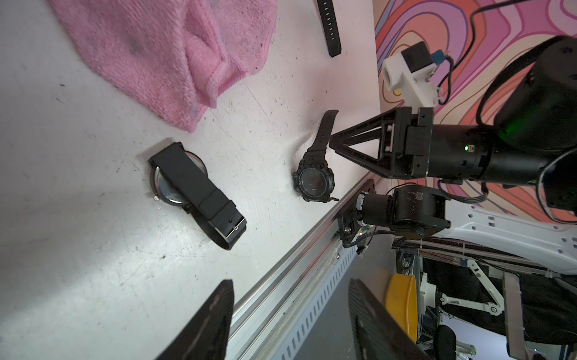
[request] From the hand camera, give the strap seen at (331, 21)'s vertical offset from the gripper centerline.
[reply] 14.9 centimeters up
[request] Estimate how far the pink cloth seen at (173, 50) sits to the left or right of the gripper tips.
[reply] 6.4 centimeters to the left
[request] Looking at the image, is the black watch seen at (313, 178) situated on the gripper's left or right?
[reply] right
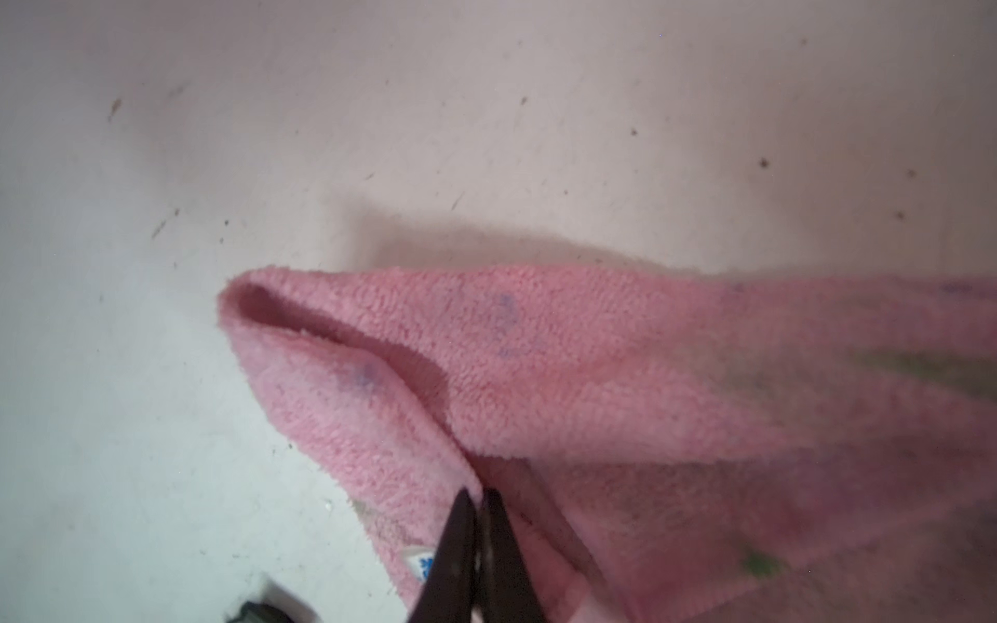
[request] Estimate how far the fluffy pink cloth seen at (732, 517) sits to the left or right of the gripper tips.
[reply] 6.3 centimeters to the right
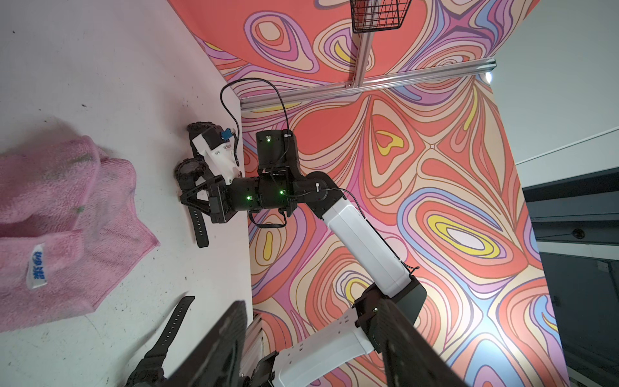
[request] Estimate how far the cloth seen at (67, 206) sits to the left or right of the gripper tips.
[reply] 22.8 centimeters to the left
